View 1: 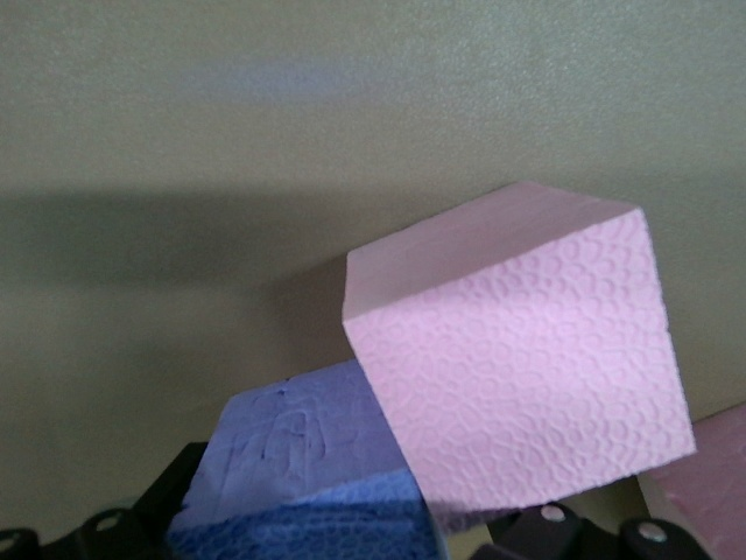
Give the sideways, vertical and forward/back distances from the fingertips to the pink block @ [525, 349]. To get to the pink block @ [525, 349]: 4.0 centimetres right, 5.4 centimetres up and 6.8 centimetres back.
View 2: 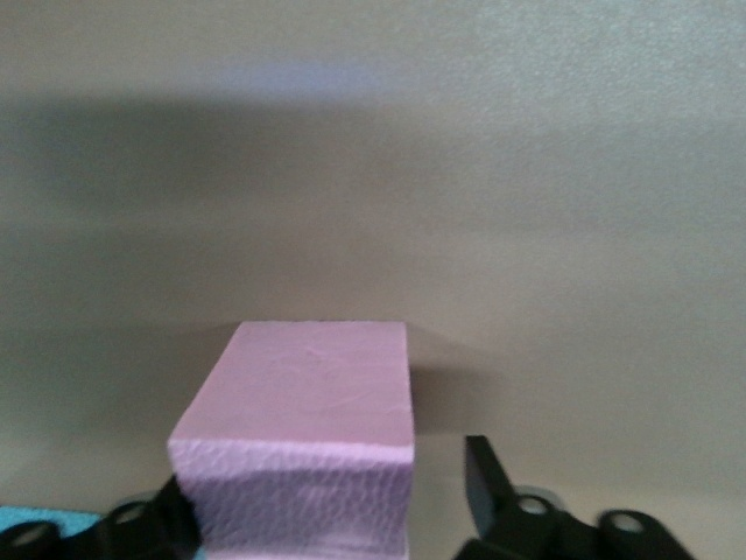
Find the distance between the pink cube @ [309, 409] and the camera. 11.9 centimetres from the camera.
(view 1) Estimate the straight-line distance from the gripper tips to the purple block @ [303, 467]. Looks like 5.5 centimetres.
